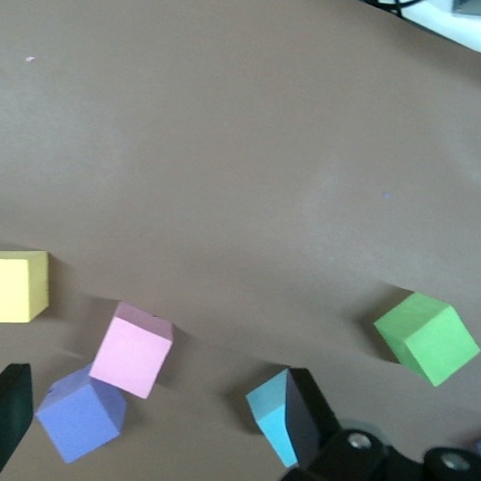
0.03 m of clearance, enough for the pink block located at (136, 342)?
Answer:
no
What's the depth to the light blue block located at (266, 400)?
Answer:
0.448 m
Measure the straight-line distance from the pink block located at (136, 342) to the purple foam cube located at (83, 411).
Answer:
0.083 m
